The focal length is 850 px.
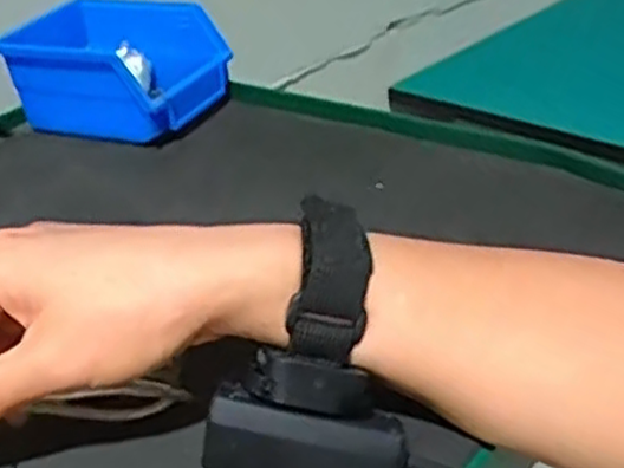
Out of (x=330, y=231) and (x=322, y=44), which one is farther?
(x=322, y=44)

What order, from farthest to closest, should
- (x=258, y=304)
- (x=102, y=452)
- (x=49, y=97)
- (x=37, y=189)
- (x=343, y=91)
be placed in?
(x=343, y=91)
(x=49, y=97)
(x=37, y=189)
(x=102, y=452)
(x=258, y=304)

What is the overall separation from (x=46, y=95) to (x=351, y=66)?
1.831ft

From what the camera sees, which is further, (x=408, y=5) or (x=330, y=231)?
(x=408, y=5)

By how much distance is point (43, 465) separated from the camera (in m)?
0.340

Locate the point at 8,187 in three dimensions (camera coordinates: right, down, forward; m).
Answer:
(-0.201, -0.031, 0.561)

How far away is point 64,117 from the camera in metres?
0.625

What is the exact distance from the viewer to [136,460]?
1.094ft

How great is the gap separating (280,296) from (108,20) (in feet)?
1.511

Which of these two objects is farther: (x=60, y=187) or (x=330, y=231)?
(x=60, y=187)

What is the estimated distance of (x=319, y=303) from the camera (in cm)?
29.1

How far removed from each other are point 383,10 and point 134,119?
2.813 feet

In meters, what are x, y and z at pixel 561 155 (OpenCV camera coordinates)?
(0.144, -0.045, 0.488)

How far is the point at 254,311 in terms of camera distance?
292mm

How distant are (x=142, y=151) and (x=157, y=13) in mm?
133

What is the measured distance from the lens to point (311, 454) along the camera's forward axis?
0.954 ft

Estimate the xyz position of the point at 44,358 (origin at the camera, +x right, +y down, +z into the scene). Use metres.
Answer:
(-0.092, 0.043, 0.290)

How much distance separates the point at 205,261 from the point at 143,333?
3.2cm

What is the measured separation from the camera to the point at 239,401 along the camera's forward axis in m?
0.291

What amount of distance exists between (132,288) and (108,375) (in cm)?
3.4

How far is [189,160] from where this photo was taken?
23.03 inches

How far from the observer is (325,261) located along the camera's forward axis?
29.2cm

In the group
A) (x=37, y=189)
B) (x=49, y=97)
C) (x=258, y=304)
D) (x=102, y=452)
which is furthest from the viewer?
(x=49, y=97)
